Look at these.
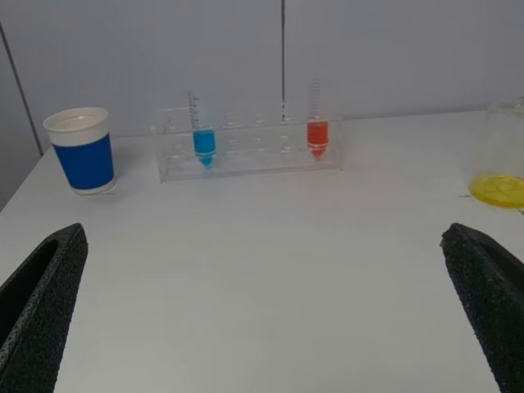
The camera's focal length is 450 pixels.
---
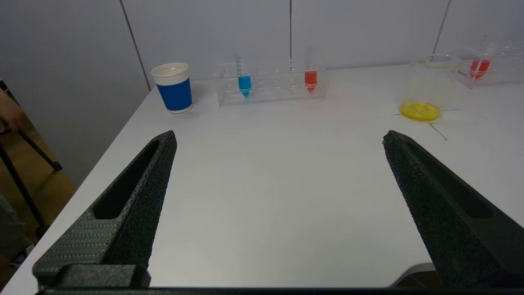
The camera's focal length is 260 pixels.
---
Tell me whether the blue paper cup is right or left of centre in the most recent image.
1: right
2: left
2
